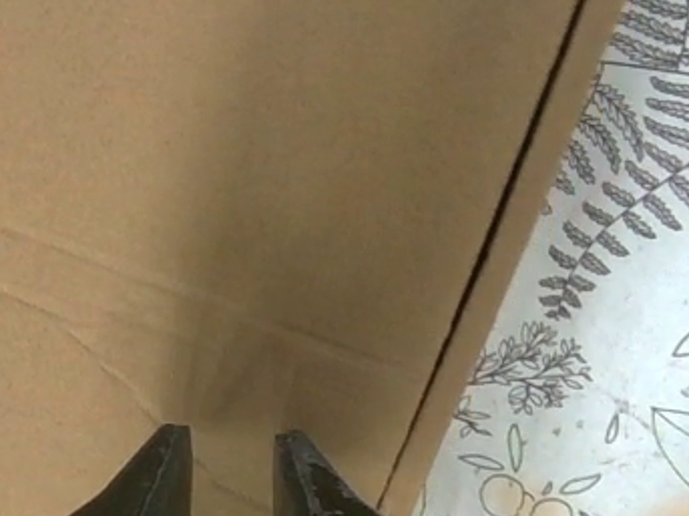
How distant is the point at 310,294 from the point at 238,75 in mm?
39

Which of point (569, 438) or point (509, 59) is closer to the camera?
point (509, 59)

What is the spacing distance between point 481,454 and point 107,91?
0.337ft

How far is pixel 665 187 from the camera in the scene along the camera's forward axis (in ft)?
0.575

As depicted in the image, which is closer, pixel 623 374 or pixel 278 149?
pixel 278 149

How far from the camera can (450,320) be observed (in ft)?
0.489

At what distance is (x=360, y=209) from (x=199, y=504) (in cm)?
6.1

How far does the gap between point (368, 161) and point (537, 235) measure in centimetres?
4.6

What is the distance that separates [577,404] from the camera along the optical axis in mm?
179

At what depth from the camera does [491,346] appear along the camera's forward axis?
0.179m

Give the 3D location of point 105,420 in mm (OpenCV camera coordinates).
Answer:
(-44, 30, 154)

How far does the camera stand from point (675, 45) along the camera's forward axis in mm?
174

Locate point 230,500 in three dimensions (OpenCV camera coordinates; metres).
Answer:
(-0.021, 0.044, 0.154)

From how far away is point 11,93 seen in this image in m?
0.152

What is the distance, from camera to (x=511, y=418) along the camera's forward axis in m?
0.180

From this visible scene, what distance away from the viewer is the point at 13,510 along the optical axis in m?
0.157

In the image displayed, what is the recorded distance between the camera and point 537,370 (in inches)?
7.04

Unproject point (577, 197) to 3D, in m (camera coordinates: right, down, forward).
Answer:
(0.044, -0.011, 0.177)

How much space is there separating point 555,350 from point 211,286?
0.071 metres

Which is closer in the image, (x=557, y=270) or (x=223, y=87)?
(x=223, y=87)
